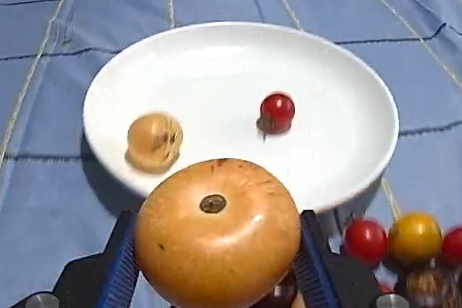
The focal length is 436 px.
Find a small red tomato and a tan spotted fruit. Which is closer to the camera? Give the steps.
Small red tomato: at (277, 111), depth ~ 34.9 cm
Tan spotted fruit: at (153, 139), depth ~ 30.4 cm
Comparison: 30.4 < 34.9
Closer: tan spotted fruit
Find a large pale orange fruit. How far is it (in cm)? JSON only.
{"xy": [217, 235], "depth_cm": 9.9}
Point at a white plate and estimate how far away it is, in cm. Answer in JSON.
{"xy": [315, 74], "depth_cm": 41.8}
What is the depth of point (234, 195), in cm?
10.8
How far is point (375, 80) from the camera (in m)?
0.375
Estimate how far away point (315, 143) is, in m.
0.353
